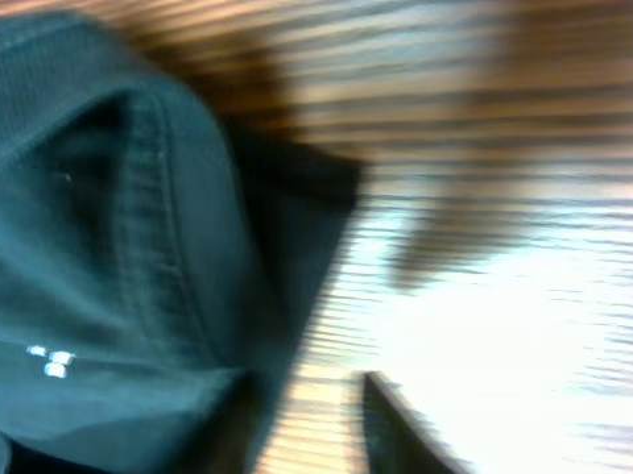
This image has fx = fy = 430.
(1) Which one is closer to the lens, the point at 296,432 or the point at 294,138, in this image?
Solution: The point at 294,138
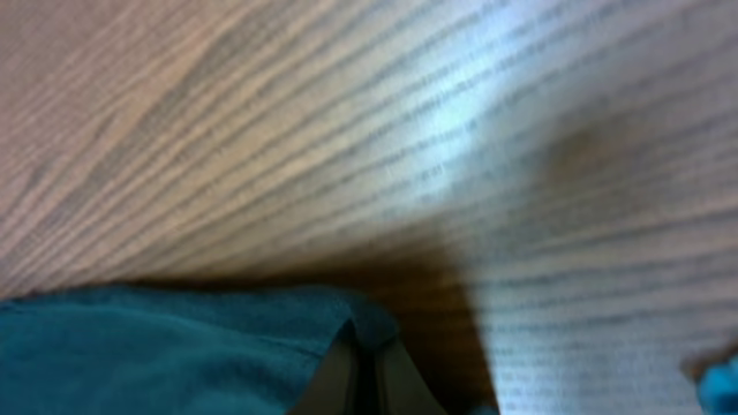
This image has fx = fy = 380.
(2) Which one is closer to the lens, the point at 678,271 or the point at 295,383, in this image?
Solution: The point at 678,271
